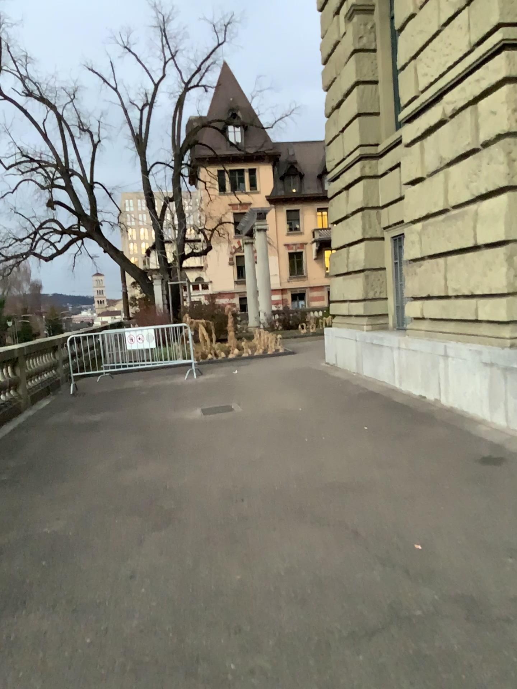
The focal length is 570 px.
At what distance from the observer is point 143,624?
8.65ft

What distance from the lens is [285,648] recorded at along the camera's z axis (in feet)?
7.67

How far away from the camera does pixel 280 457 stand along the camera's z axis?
498 cm

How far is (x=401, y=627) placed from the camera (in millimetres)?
2406

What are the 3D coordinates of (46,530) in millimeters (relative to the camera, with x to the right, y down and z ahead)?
(-1433, 1310, 3861)

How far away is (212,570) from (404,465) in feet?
6.55

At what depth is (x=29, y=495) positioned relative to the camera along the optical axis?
4594 millimetres

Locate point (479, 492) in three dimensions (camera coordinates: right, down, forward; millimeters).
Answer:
(1478, 1037, 3797)

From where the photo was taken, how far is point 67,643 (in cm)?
256

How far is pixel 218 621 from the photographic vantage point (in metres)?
2.58

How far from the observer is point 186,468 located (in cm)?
491

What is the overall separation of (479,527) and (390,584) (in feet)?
2.72

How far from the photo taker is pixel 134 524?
3814 millimetres

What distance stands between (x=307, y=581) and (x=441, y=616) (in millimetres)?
673

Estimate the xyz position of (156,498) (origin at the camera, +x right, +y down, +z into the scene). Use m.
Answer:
(-0.76, 1.21, 4.27)
